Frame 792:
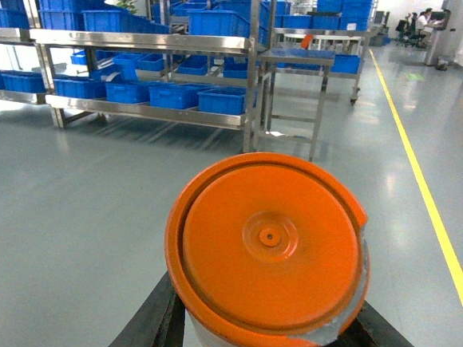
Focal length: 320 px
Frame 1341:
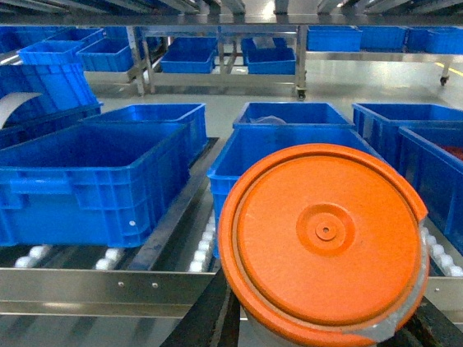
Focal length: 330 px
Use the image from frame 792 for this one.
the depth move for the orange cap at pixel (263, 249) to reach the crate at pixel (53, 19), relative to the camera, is farther
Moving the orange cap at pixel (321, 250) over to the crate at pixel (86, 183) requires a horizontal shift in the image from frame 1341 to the left.
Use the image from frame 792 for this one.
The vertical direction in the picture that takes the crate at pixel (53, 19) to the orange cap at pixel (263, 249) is down.
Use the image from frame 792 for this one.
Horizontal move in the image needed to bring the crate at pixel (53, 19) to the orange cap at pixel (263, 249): right.
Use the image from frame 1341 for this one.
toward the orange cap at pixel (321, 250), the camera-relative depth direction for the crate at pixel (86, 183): closer
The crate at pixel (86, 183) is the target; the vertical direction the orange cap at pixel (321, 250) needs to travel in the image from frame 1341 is up.
